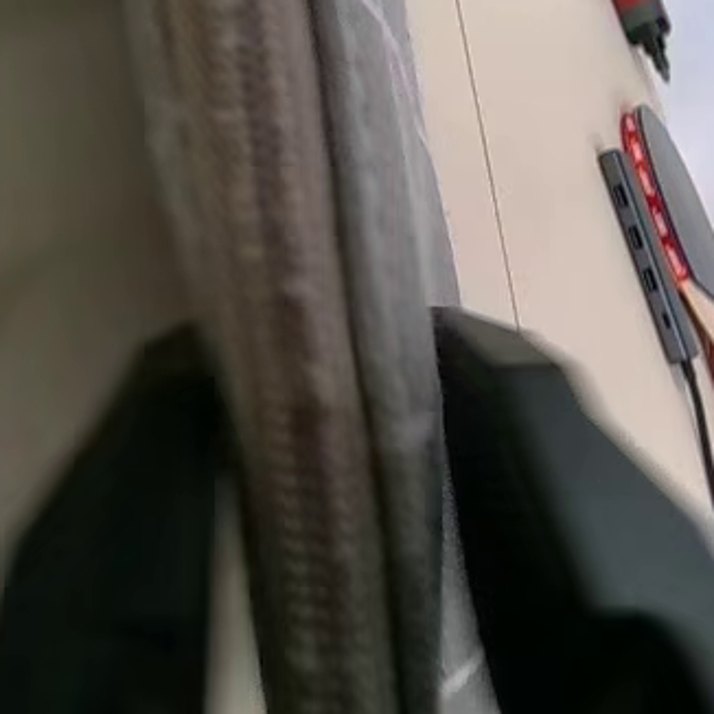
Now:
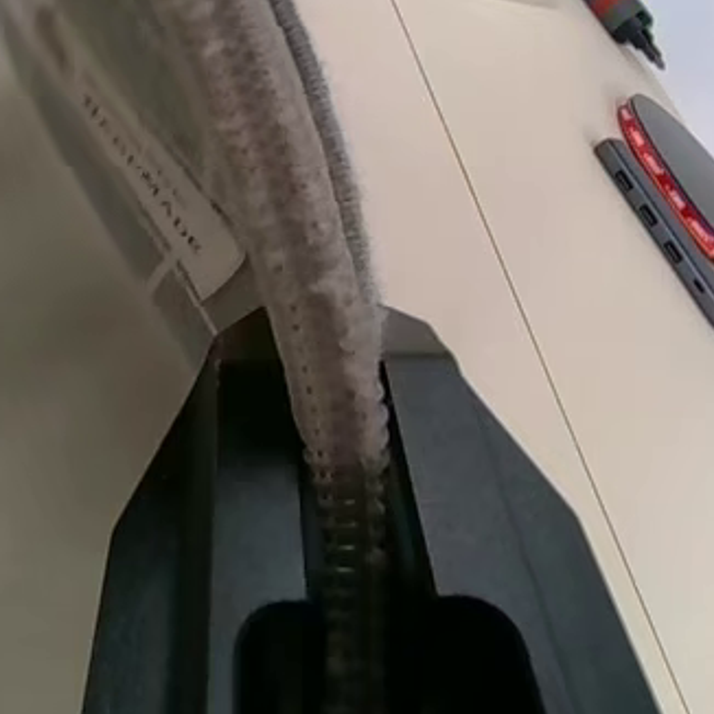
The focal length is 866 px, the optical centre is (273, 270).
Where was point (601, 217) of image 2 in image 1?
[594, 229]
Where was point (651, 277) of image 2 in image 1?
[627, 300]
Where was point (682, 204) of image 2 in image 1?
[664, 230]
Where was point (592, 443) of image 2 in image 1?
hidden
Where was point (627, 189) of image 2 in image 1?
[621, 206]
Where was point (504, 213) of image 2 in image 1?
[514, 208]
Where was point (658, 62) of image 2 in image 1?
[664, 74]
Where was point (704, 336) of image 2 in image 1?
[661, 369]
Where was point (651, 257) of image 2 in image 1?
[629, 279]
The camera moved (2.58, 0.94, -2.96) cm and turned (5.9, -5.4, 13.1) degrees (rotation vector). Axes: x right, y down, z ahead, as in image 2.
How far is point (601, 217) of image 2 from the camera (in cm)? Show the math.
Same point in image 1: (594, 229)
Lens distortion: small
With the camera's turn undone = (594, 229) rotated by (-5.9, 5.4, -13.1) degrees = (680, 234)
Shift in x = 680 − 601 = 79 px
Pixels from centre = 680 − 273 = 407 px
Depth = (focal length × move right − pixels from centre × move ahead) ÷ shift = (866 × 2.58 − 407 × (-2.96)) ÷ 79 = (2234.28 − (-1204.72)) ÷ 79 = 3439 ÷ 79 = 43.5 cm
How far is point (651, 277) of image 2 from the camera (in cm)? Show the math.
Same point in image 1: (627, 300)
Lens distortion: small
With the camera's turn undone = (627, 300) rotated by (-5.9, 5.4, -13.1) degrees = (735, 298)
Shift in x = 735 − 651 = 84 px
Pixels from centre = 735 − 273 = 462 px
Depth = (focal length × move right − pixels from centre × move ahead) ÷ shift = (866 × 2.58 − 462 × (-2.96)) ÷ 84 = (2234.28 − (-1367.52)) ÷ 84 = 3601.8 ÷ 84 = 42.9 cm
